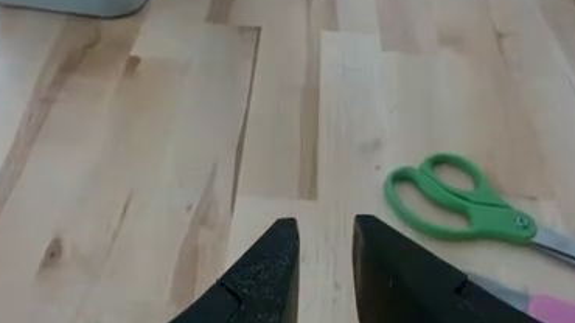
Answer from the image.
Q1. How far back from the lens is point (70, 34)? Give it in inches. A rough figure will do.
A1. about 14 in

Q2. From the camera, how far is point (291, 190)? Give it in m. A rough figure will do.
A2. about 0.27 m

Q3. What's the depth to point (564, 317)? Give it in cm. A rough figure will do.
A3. about 23 cm

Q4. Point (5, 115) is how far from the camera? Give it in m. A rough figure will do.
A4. about 0.30 m

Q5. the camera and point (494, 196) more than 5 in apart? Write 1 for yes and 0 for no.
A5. 1

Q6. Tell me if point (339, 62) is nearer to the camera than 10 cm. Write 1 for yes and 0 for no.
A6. 0

